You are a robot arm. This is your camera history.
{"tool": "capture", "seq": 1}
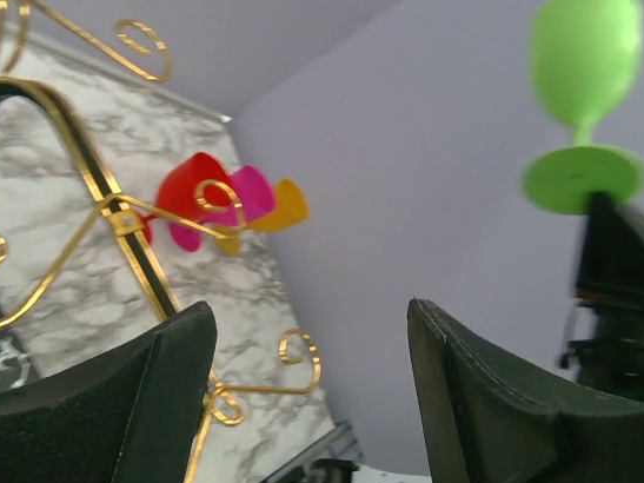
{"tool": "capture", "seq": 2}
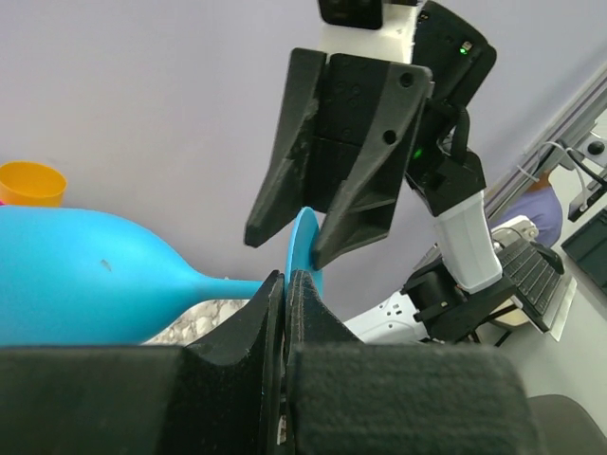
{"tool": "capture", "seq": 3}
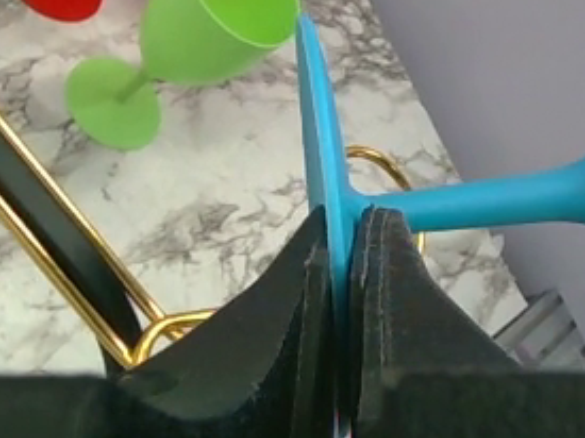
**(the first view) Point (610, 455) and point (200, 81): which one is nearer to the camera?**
Point (610, 455)

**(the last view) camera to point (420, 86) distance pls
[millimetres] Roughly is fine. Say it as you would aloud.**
Nine hundred ten millimetres

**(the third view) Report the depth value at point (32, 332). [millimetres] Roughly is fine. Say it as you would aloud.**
Five hundred twenty-eight millimetres

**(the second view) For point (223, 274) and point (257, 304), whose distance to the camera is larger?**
Point (223, 274)

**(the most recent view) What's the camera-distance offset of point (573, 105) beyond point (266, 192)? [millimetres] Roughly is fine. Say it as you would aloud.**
One hundred eleven millimetres

